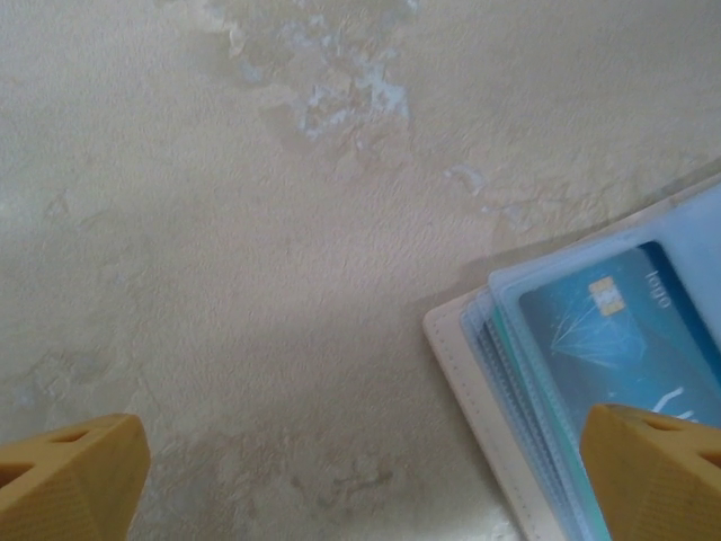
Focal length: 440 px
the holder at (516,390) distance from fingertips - 64 millimetres
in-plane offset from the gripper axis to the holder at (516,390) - 48 millimetres to the right and 21 millimetres down
